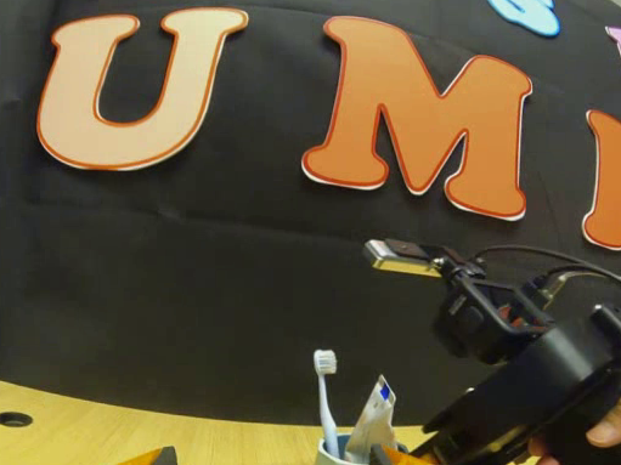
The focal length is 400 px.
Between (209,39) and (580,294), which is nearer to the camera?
(209,39)

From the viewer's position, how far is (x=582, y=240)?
613mm

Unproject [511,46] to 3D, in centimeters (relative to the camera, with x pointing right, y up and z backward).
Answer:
(38.4, 41.5, -59.1)

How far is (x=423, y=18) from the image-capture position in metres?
0.57

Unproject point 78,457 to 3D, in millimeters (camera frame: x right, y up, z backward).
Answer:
(-287, -308, -341)

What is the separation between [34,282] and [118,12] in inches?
20.57

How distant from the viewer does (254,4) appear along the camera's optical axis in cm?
52.9

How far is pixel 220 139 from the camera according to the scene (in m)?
0.50

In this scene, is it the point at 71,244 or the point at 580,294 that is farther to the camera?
the point at 580,294

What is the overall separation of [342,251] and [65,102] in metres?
0.49

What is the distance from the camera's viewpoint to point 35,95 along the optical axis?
1.564 ft

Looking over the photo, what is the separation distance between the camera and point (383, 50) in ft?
1.79

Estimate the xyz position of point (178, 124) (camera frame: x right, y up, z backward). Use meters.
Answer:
(-0.175, 0.174, -0.494)

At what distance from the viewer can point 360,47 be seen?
53.9cm

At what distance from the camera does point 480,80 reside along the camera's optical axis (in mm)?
569

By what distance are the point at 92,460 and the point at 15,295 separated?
30.5cm

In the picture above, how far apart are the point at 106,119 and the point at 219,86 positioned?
169mm

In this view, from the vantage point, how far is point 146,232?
1.611ft

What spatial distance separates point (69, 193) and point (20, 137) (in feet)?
0.51

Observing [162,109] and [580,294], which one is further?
[580,294]

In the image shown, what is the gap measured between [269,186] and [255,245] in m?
0.09
